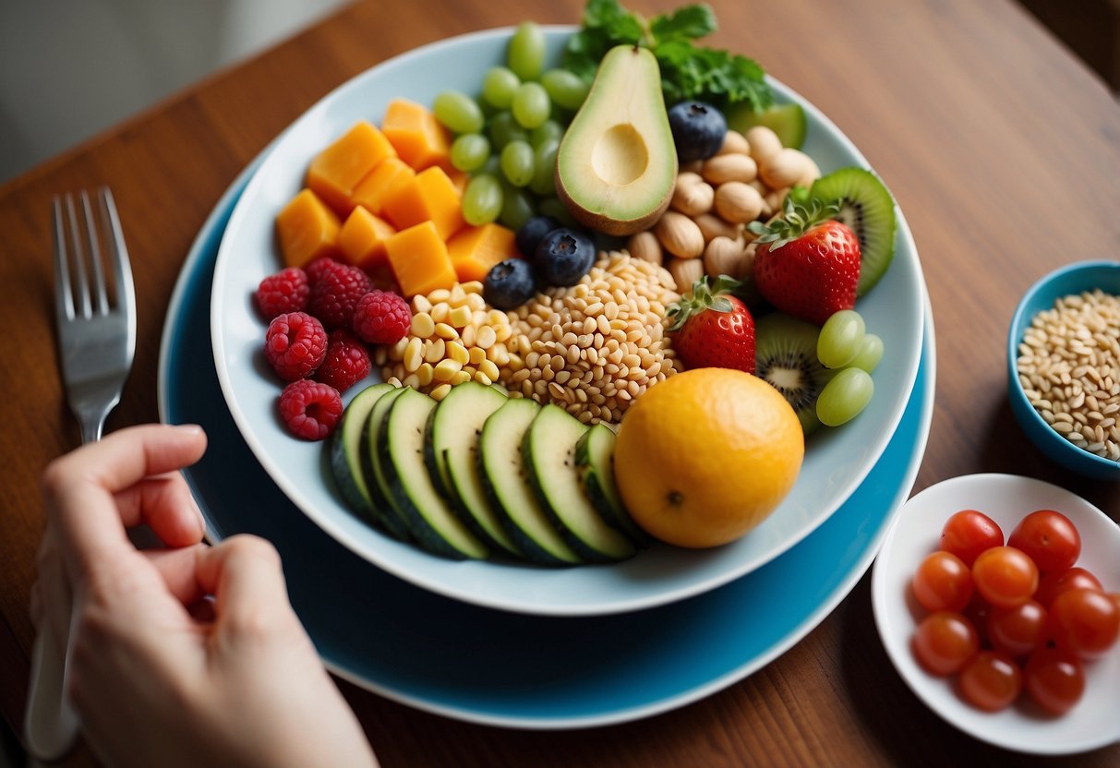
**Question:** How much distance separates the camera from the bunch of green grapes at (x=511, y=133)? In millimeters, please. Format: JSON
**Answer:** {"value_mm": 537}

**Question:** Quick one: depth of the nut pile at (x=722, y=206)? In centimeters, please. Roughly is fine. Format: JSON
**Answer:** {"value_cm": 52}

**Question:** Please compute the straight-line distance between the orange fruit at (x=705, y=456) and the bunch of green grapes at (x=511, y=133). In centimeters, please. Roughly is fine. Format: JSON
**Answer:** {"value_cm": 19}

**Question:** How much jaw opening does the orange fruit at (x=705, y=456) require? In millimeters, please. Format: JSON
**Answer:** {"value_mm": 67}

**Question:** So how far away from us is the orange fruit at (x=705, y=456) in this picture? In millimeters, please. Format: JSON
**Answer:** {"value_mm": 418}

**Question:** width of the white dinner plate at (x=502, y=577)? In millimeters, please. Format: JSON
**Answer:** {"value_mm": 258}

